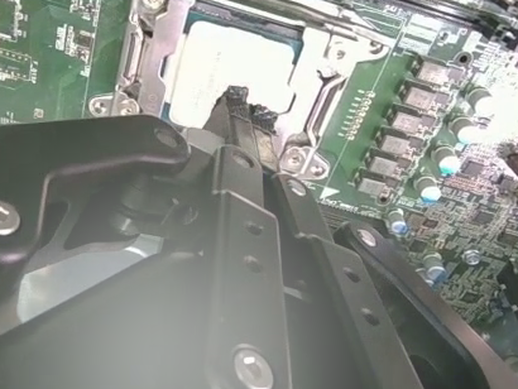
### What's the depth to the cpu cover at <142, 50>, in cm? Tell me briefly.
Somewhere near 18 cm.

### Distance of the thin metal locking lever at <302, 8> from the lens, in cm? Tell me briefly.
The depth is 17 cm.

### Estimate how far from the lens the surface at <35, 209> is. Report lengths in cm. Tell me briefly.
Around 7 cm.

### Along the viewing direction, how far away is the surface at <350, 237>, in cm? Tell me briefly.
Close to 12 cm.

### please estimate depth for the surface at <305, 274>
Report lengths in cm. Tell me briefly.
Roughly 10 cm.

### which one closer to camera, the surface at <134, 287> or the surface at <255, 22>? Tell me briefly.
That would be the surface at <134, 287>.

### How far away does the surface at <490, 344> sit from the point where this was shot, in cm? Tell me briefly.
Approximately 26 cm.

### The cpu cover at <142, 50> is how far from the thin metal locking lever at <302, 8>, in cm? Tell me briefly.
I get 6 cm.

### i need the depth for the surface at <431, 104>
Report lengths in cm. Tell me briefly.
I'd say 20 cm.

